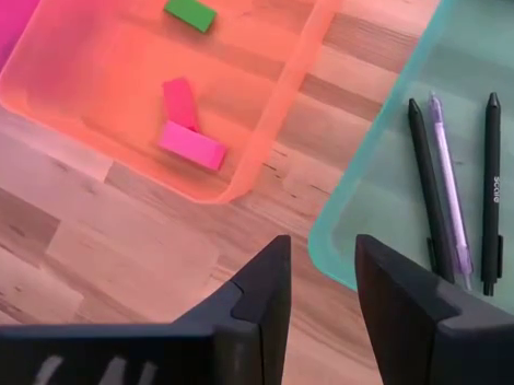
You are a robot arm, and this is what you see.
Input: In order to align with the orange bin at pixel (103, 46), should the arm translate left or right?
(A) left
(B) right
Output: A
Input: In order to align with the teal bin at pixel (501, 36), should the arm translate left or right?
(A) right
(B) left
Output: A
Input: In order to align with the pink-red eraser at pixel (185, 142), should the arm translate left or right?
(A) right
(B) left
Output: B
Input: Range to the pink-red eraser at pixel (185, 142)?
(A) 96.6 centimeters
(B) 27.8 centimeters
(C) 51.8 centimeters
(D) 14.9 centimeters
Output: B
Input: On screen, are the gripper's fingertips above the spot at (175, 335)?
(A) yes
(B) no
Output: A
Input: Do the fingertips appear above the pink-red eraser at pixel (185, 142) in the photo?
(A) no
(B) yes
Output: A
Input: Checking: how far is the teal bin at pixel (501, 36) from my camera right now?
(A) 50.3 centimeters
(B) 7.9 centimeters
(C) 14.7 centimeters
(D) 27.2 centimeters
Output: D
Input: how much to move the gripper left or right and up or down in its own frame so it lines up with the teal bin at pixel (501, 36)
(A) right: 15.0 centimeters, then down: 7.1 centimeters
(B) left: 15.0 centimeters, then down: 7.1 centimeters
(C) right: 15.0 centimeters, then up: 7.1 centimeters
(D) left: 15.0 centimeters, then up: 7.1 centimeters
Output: C
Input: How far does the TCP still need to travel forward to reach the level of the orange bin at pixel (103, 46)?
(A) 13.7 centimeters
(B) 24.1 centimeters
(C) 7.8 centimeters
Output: B
